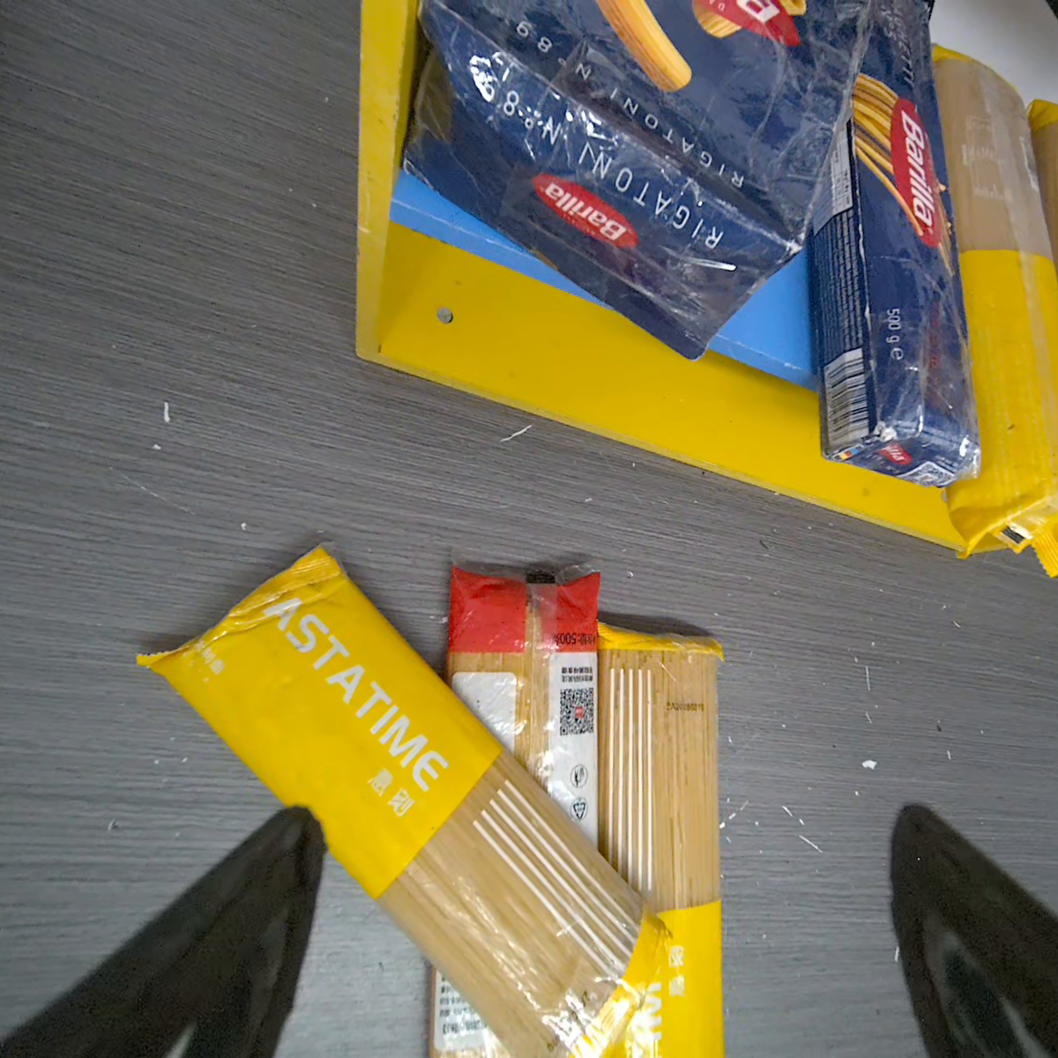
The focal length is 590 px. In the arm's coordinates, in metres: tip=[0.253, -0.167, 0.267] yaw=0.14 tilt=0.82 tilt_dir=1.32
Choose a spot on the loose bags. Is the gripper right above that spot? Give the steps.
Loose bags: at (371, 733)
Spot straight below the gripper: (419, 739)
Gap right in the image ≈ -0.022 m
Gap up in the image ≈ 0.003 m
Image right, in the arm's axes = (cos(yaw), sin(yaw)) = (cos(0.14), sin(0.14)) = (0.990, 0.140)
Image up, in the arm's axes = (-sin(yaw), cos(yaw)) = (-0.140, 0.990)
Move = gap right · image right + gap up · image up = -0.022 · (0.990, 0.140) + 0.003 · (-0.140, 0.990) = (-0.022, 0.000) m
New position = tip + move = (0.253, -0.167) + (-0.022, 0.000) = (0.231, -0.167) m
Distance to move = √((-0.022)² + 0.000²) = 0.022 m
Lined up (within 0.02 m)? 0.022 ≥ 0.02, so no
